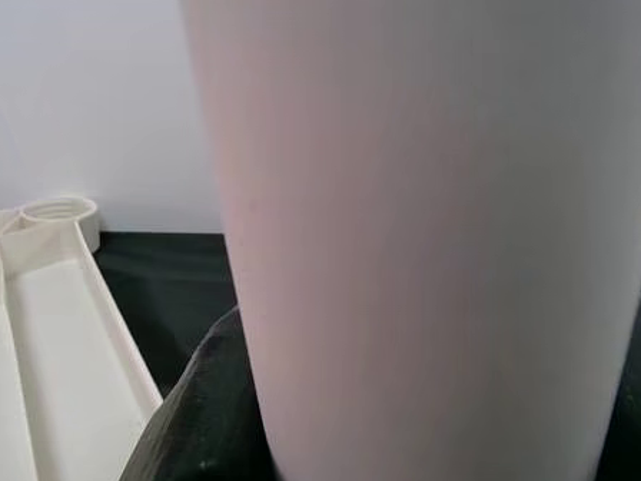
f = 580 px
point (x=72, y=258) depth (m): 0.47
point (x=98, y=274) vs point (x=82, y=465) nearer camera: point (x=82, y=465)
true distance point (x=82, y=465) to point (x=69, y=371) (m): 0.08
distance camera to point (x=69, y=371) (m): 0.33
nearer to lens (point (x=457, y=20) / point (x=67, y=331)): point (x=457, y=20)
